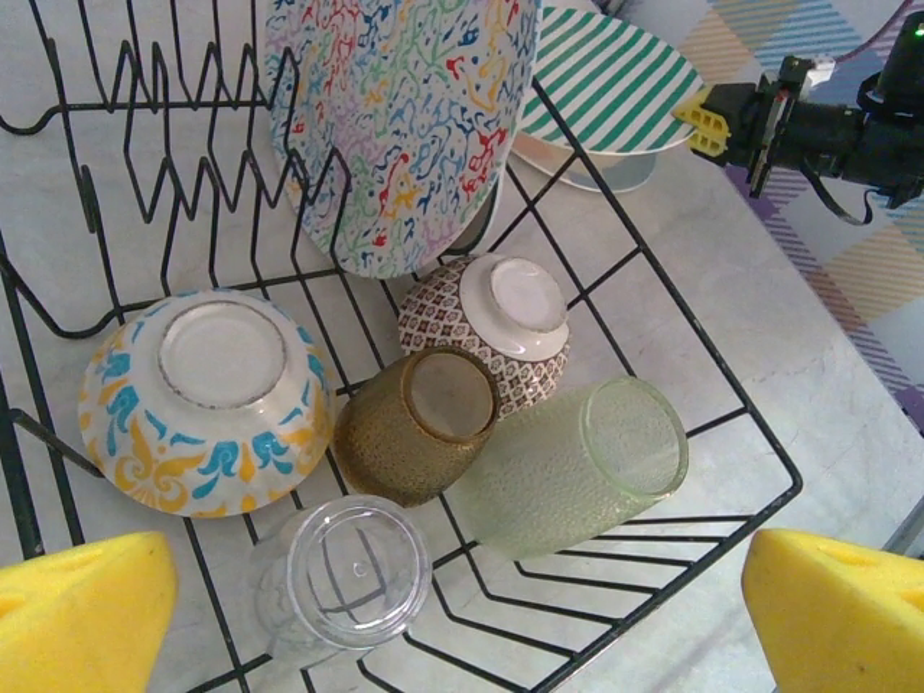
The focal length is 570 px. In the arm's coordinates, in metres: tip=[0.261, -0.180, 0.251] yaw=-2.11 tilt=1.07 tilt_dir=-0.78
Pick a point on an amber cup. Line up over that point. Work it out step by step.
Amber cup: at (412, 428)
Going straight down, the gripper lands at: (293, 643)
Offset right in the picture ≈ 0.036 m
Offset up in the picture ≈ 0.084 m
Picture right, in the arm's axes = (cos(yaw), sin(yaw)) = (cos(-2.11), sin(-2.11)) = (-0.513, -0.858)
Picture up, in the arm's axes = (-sin(yaw), cos(yaw)) = (0.858, -0.513)
Move = offset right × picture right + offset up × picture up = 0.036 × (-0.513, -0.858) + 0.084 × (0.858, -0.513) = (0.054, -0.074) m
Goal = tip + move = (0.261, -0.180) + (0.054, -0.074) = (0.315, -0.254) m
Length of the move = √(0.054² + (-0.074)²) = 0.092 m
Lined up before the move (within 0.02 m)? 0.092 ≥ 0.02, so no
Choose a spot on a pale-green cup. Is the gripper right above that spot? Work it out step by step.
Pale-green cup: at (576, 462)
Going straight down, the gripper lands at: (293, 643)
Offset right in the picture ≈ 0.100 m
Offset up in the picture ≈ 0.068 m
Picture right, in the arm's axes = (cos(yaw), sin(yaw)) = (cos(-2.11), sin(-2.11)) = (-0.513, -0.858)
Picture up, in the arm's axes = (-sin(yaw), cos(yaw)) = (0.858, -0.513)
Move = offset right × picture right + offset up × picture up = 0.100 × (-0.513, -0.858) + 0.068 × (0.858, -0.513) = (0.007, -0.121) m
Goal = tip + move = (0.261, -0.180) + (0.007, -0.121) = (0.268, -0.301) m
Length of the move = √(0.007² + (-0.121)²) = 0.121 m
Lined up (within 0.02 m)? 0.121 ≥ 0.02, so no
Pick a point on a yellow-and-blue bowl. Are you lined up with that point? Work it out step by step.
Yellow-and-blue bowl: at (201, 397)
Going straight down, the gripper lands at: (293, 643)
Offset right in the picture ≈ -0.052 m
Offset up in the picture ≈ 0.090 m
Picture right, in the arm's axes = (cos(yaw), sin(yaw)) = (cos(-2.11), sin(-2.11)) = (-0.513, -0.858)
Picture up, in the arm's axes = (-sin(yaw), cos(yaw)) = (0.858, -0.513)
Move = offset right × picture right + offset up × picture up = -0.052 × (-0.513, -0.858) + 0.090 × (0.858, -0.513) = (0.104, -0.002) m
Goal = tip + move = (0.261, -0.180) + (0.104, -0.002) = (0.365, -0.182) m
Length of the move = √(0.104² + (-0.002)²) = 0.104 m
Lined up (within 0.02 m)? 0.104 ≥ 0.02, so no
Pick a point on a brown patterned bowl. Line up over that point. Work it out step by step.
Brown patterned bowl: at (500, 327)
Going straight down, the gripper lands at: (293, 643)
Offset right in the picture ≈ 0.090 m
Offset up in the picture ≈ 0.162 m
Picture right, in the arm's axes = (cos(yaw), sin(yaw)) = (cos(-2.11), sin(-2.11)) = (-0.513, -0.858)
Picture up, in the arm's axes = (-sin(yaw), cos(yaw)) = (0.858, -0.513)
Move = offset right × picture right + offset up × picture up = 0.090 × (-0.513, -0.858) + 0.162 × (0.858, -0.513) = (0.093, -0.160) m
Goal = tip + move = (0.261, -0.180) + (0.093, -0.160) = (0.354, -0.340) m
Length of the move = √(0.093² + (-0.160)²) = 0.185 m
Lined up before the move (within 0.02 m)? 0.185 ≥ 0.02, so no
